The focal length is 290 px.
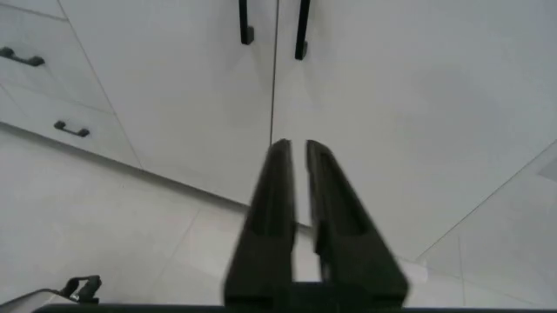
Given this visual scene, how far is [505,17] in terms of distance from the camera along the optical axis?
1.021ft

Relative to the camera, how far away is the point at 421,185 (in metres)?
0.536

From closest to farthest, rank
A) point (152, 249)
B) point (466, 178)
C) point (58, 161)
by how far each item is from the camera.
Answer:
point (466, 178), point (152, 249), point (58, 161)

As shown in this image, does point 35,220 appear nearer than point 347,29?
No

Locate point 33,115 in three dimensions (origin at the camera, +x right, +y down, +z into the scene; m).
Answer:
(-0.719, -0.120, 0.839)

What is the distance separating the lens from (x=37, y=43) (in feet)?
1.958

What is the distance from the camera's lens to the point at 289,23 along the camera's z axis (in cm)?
39.4

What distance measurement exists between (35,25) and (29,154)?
633 millimetres

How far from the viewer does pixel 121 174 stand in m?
0.956

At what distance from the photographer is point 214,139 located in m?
0.633

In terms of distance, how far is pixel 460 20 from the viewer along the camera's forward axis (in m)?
0.326

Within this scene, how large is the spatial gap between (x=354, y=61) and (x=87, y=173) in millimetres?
946

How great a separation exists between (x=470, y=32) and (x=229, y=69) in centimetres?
34.2

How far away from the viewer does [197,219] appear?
0.863 m

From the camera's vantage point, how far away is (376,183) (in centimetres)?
57.2

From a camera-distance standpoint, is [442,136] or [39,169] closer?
[442,136]

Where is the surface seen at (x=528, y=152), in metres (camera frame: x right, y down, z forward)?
(0.367, -0.005, 0.413)

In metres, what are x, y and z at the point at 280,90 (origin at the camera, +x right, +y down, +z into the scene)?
(0.006, -0.110, 0.482)

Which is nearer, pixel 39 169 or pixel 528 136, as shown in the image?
pixel 528 136

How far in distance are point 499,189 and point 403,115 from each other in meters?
0.199

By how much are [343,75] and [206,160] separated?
41.2 cm

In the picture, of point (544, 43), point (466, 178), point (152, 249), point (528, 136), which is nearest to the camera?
point (544, 43)

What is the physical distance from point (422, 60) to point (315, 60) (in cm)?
14.4
